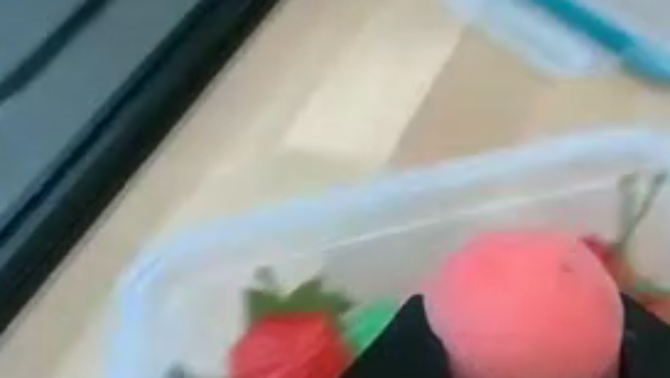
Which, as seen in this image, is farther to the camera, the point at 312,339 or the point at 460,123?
the point at 460,123

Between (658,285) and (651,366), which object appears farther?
(658,285)

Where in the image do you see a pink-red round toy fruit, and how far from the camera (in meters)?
[523,359], 0.082 meters

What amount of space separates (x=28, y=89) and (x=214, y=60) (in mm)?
1598

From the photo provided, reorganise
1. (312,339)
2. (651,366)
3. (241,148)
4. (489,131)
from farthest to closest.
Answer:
(241,148), (489,131), (312,339), (651,366)

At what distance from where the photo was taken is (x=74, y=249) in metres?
0.321

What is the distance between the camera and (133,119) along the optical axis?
0.341 meters

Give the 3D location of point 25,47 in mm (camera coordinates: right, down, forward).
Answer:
(-703, -326, 1949)

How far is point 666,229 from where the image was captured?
0.223 m

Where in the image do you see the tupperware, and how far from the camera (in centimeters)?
(185,288), 23.9 centimeters

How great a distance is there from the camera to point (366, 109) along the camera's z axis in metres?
0.340

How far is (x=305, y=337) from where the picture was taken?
220mm

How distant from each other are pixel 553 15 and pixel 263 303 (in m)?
0.201

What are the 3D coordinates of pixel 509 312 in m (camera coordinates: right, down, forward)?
(0.019, 0.013, 0.084)

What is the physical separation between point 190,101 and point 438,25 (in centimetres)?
11.7

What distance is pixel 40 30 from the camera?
1984 millimetres

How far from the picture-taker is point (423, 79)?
345mm

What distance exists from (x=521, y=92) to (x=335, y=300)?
0.140 metres

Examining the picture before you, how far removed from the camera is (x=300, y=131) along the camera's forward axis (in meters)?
0.340
